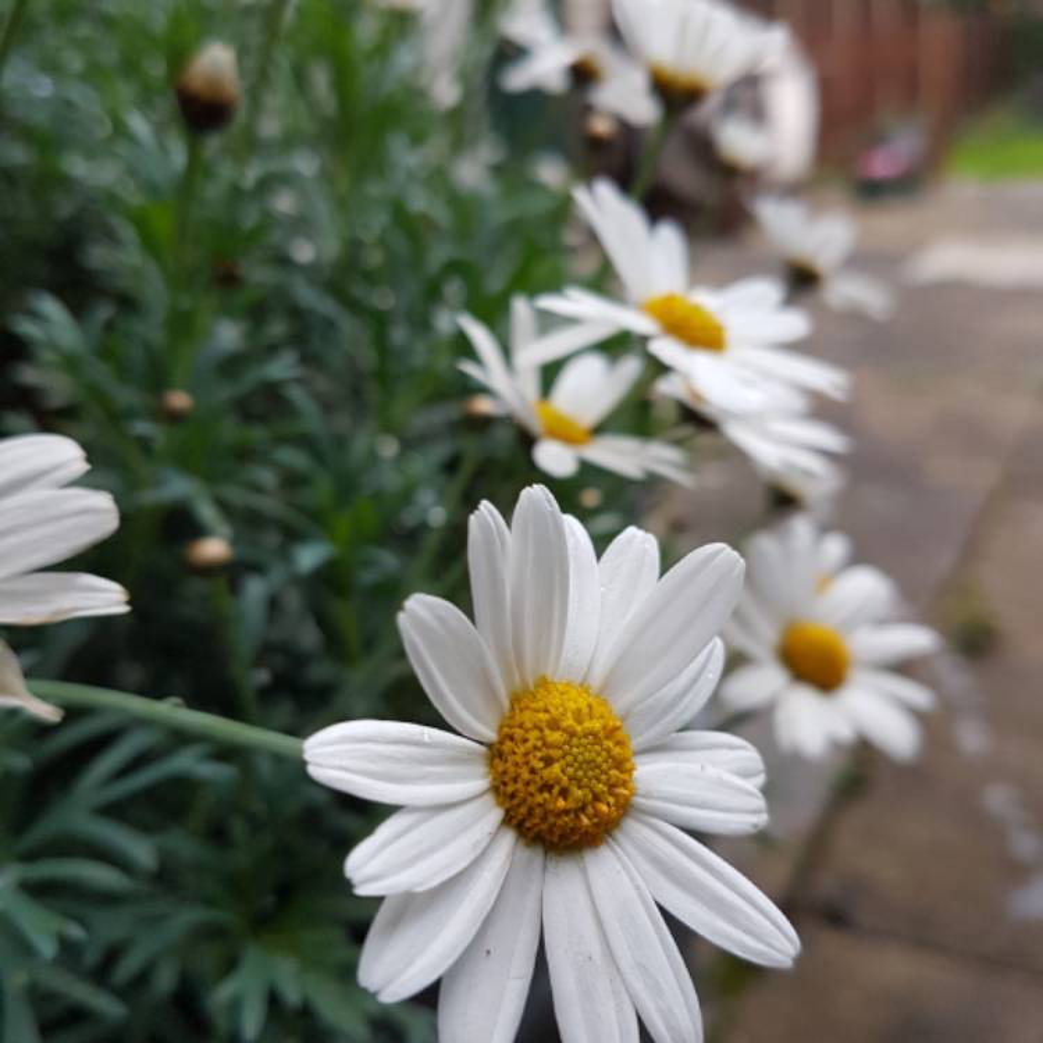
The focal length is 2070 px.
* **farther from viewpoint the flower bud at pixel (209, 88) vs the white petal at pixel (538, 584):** the flower bud
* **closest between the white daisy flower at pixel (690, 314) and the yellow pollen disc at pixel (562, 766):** the yellow pollen disc
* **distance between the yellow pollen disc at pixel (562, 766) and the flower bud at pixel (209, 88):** 109 mm
